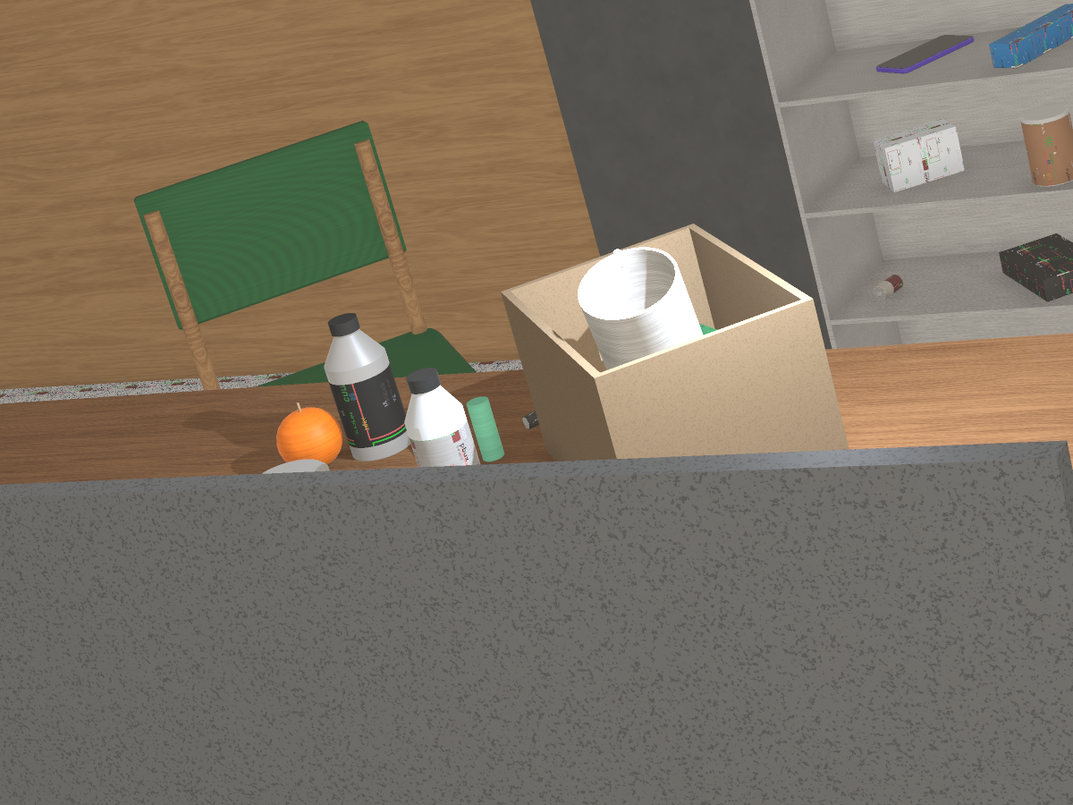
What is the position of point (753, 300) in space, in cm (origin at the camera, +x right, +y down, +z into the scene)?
(19.6, -9.2, 207.0)

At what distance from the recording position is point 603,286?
201.6 cm

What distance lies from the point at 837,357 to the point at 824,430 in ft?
0.98

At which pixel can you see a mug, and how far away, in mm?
(633, 293), 2035 mm

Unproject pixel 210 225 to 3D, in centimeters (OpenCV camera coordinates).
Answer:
(-55.7, -30.2, 390.8)

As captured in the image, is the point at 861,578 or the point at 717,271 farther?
the point at 717,271

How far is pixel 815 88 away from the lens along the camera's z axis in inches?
144.02

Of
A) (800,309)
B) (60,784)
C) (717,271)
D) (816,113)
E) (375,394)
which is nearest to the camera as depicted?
(60,784)

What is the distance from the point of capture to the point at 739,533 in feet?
4.06

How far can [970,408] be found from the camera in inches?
80.90

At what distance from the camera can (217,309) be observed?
3.95m

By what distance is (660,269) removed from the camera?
2.01 metres

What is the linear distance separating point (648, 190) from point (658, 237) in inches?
93.88

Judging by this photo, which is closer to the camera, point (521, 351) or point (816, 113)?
point (521, 351)

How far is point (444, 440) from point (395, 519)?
0.77 m

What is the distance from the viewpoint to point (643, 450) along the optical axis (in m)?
1.92

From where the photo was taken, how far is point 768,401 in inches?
76.42

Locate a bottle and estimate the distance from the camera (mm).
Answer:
(365, 392), 2301 mm

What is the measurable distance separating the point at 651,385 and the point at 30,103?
3.90m
